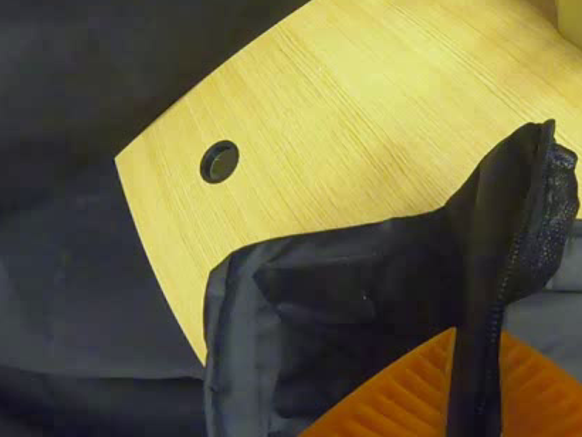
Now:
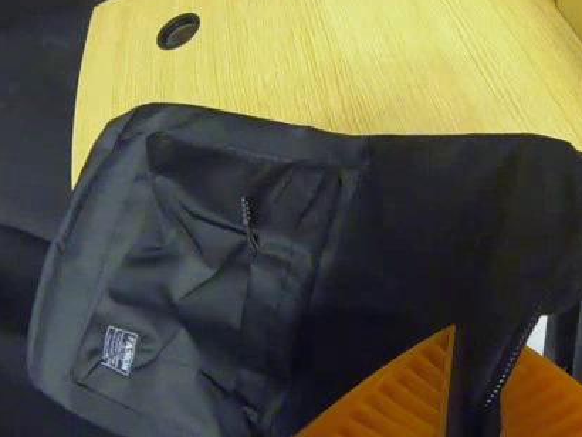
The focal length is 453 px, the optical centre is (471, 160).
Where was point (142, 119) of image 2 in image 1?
[241, 262]
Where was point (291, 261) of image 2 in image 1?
hidden
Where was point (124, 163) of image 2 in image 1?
[241, 303]
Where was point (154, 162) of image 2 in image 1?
[268, 293]
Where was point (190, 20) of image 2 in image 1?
[225, 147]
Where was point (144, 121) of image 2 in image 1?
[243, 262]
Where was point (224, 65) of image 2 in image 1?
[283, 183]
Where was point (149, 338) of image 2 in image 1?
out of view
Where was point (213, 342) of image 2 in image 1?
hidden
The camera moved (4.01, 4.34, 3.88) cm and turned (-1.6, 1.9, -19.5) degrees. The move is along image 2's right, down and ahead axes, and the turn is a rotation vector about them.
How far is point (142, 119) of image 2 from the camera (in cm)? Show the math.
Same point in image 1: (241, 262)
Lens distortion: too large to triangulate
Depth by eye: about 26.2 cm
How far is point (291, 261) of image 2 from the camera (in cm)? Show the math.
Same point in image 1: hidden, so can't triangulate
Depth by eye: about 26.8 cm
